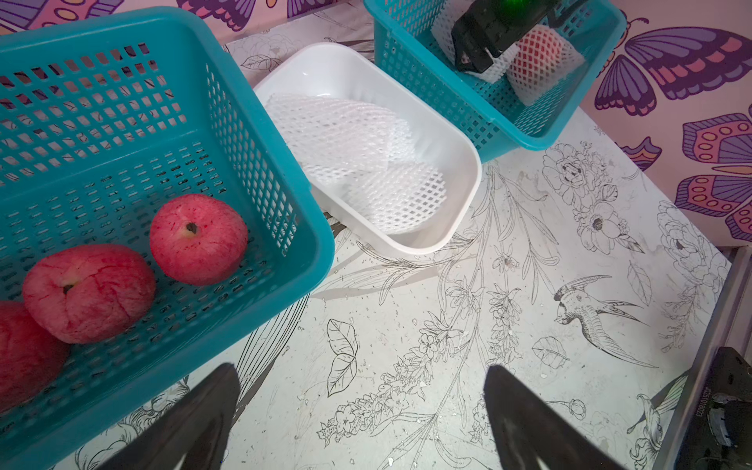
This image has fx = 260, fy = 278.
Which side should I shove the red apple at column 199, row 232 from, right or left, so it slides out of the frame across the more distant side edge?
=> left
Going by the picture, should the red apple be shifted left or right to make it less off-centre?
=> right
